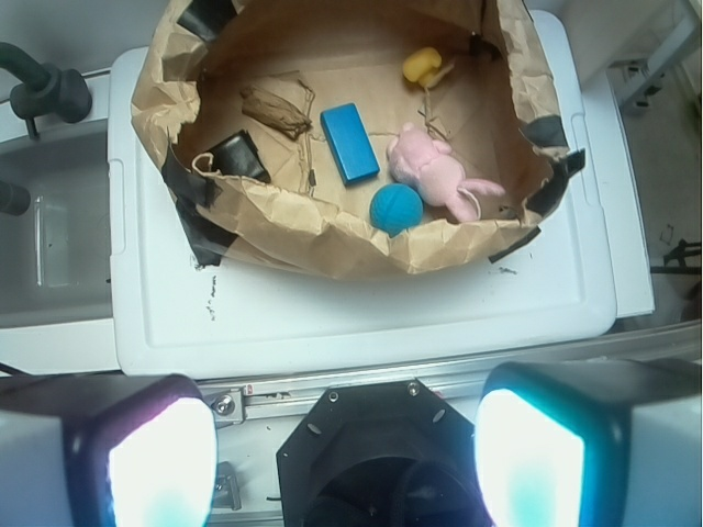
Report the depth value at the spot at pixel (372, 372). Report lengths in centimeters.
That's 29.9 cm.
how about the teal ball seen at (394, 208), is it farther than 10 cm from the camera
yes
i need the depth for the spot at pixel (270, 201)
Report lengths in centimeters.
Approximately 19.7 cm.
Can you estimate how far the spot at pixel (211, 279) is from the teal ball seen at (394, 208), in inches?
Close to 6.4 in.
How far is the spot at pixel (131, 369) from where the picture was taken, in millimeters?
The camera is 296 mm from the spot at pixel (131, 369).
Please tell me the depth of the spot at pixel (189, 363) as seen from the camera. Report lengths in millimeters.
Around 299 mm.
